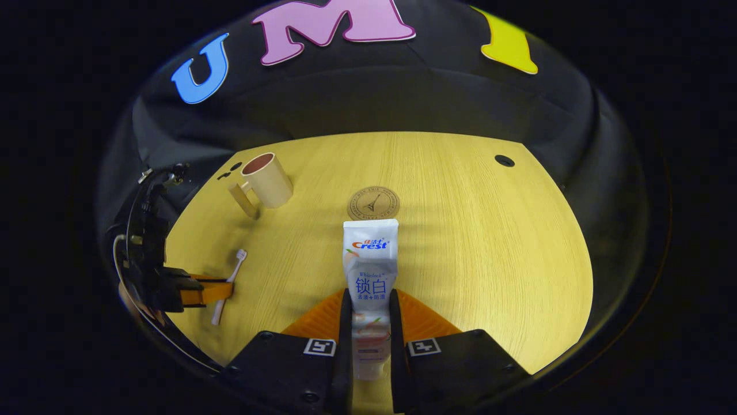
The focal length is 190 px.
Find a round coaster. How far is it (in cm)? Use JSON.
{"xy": [375, 200], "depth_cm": 32.6}
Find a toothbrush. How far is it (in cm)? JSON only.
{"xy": [242, 254], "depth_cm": 26.5}
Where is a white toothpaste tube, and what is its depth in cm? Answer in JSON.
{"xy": [369, 235], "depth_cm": 13.9}
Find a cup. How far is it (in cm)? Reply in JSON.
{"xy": [267, 180], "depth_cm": 30.1}
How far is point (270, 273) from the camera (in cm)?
24.7
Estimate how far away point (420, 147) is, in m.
0.438
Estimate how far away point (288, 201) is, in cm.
35.7
